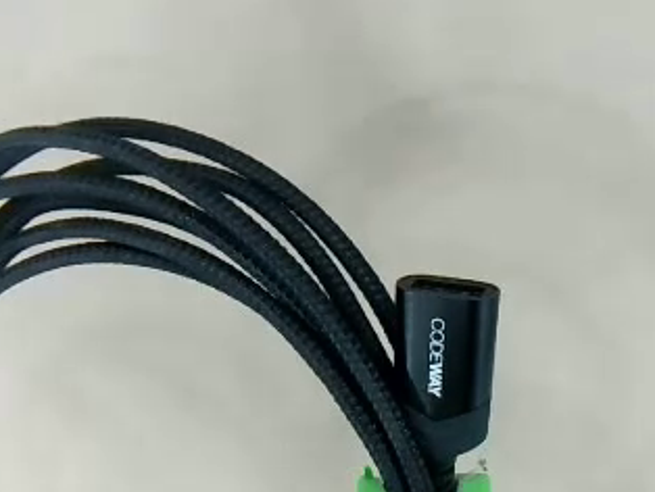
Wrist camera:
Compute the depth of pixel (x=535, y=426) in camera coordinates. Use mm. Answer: 245
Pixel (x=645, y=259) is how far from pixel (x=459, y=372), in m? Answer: 0.118
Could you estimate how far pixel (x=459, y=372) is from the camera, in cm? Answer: 13.3
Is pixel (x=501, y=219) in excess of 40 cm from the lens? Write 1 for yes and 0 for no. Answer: 0
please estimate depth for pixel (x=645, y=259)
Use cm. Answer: 22.2
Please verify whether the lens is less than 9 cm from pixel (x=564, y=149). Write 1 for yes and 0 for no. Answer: 0
